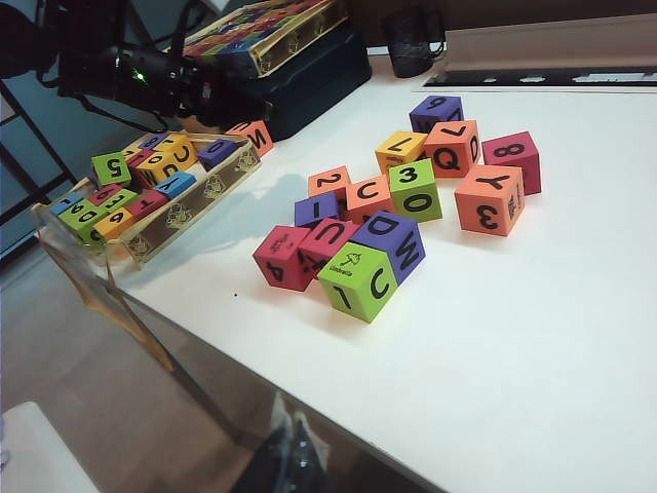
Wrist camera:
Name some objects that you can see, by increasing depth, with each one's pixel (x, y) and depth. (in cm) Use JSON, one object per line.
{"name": "green letter block", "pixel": [358, 280], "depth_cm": 42.5}
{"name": "purple letter block", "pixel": [397, 235], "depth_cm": 45.4}
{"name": "orange letter block", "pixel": [490, 199], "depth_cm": 45.5}
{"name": "red letter block", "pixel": [326, 238], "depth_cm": 48.8}
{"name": "red letter block", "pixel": [279, 258], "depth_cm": 48.9}
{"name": "red letter block", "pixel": [519, 150], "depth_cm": 49.3}
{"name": "green letter block", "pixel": [413, 186], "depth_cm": 50.9}
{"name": "orange letter block", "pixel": [364, 198], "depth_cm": 52.1}
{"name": "purple letter block", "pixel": [309, 212], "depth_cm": 53.8}
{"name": "orange letter block", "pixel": [453, 147], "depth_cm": 55.0}
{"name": "orange letter block", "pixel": [402, 147], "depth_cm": 57.9}
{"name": "purple letter block", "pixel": [433, 109], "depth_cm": 62.5}
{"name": "blue letter block", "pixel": [180, 181], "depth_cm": 71.4}
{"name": "green letter block", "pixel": [81, 218], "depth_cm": 73.5}
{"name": "green letter block", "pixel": [123, 197], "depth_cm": 74.0}
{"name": "purple letter block", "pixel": [219, 150], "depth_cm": 75.3}
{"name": "blue letter block", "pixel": [56, 209], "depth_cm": 80.2}
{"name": "green letter block", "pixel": [111, 167], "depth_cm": 81.1}
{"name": "black mug", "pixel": [408, 32], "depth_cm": 81.7}

